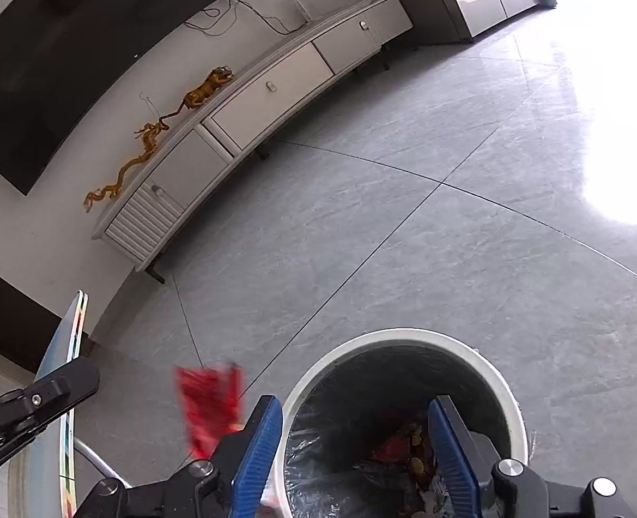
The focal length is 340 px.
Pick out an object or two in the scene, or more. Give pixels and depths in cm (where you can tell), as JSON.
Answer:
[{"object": "trash bin", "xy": [516, 419], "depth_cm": 20.1}, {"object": "red wrapper", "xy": [208, 408]}, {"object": "cabinet", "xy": [274, 86], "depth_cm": 133.0}]

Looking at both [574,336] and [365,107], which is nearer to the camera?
[574,336]

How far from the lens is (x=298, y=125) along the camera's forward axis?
159.0cm

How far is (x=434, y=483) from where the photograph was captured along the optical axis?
1.101ft

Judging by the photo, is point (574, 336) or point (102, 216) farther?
point (102, 216)

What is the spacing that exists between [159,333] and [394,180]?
0.995 metres

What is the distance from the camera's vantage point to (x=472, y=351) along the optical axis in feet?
0.838

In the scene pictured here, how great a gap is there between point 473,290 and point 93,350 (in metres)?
2.003

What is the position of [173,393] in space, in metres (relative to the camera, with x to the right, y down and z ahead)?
(-0.462, 0.393, 0.912)

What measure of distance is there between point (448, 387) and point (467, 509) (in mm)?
288

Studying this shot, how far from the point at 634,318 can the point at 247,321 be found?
89.3 cm

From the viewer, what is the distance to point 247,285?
0.994 metres

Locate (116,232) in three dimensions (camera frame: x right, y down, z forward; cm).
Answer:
(-84.2, -14.8, 122.2)

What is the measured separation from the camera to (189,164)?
1294mm

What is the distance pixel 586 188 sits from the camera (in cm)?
55.6

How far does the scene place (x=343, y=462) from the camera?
1.128 ft

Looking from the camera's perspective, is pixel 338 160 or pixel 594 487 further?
pixel 338 160

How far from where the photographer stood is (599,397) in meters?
0.335
